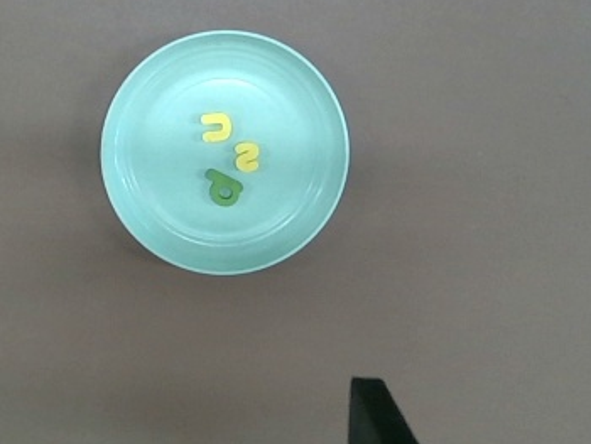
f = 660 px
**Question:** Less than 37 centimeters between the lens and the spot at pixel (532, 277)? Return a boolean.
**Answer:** False

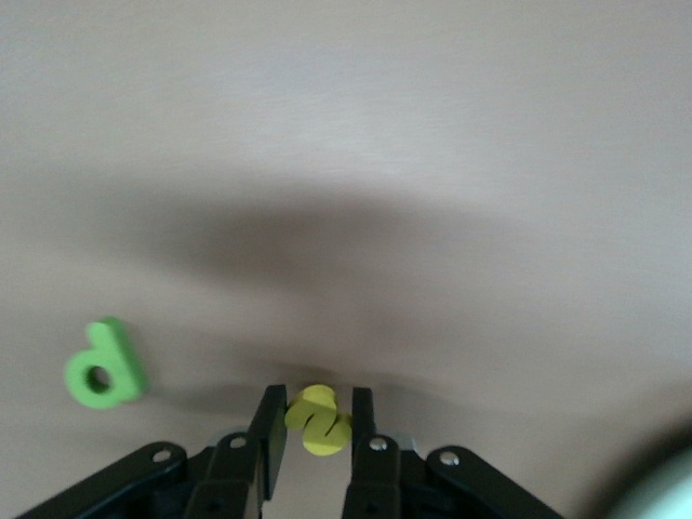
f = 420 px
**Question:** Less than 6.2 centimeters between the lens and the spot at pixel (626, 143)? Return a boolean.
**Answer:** False

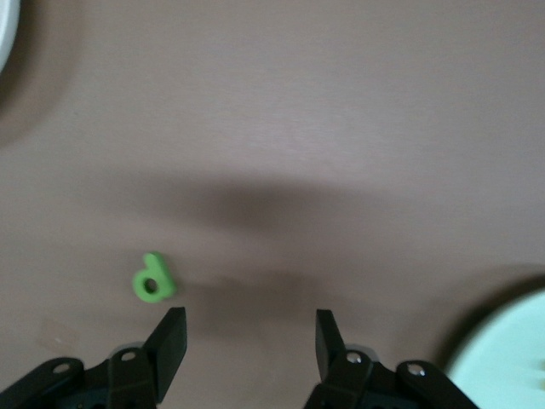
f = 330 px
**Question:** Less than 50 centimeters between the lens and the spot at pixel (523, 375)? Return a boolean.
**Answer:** True

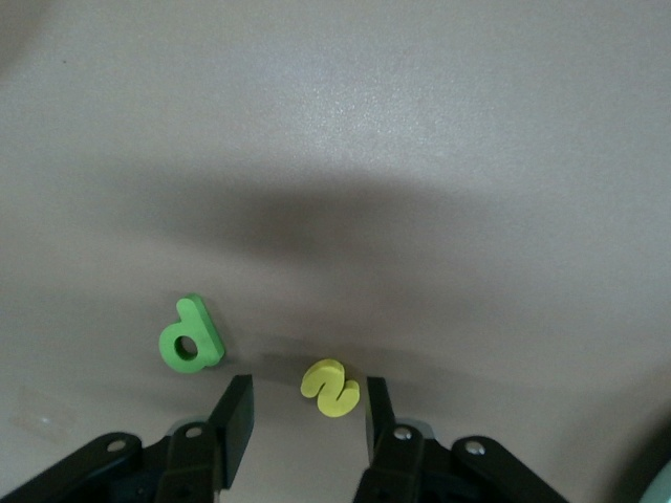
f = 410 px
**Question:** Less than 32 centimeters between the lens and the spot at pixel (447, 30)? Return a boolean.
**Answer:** True

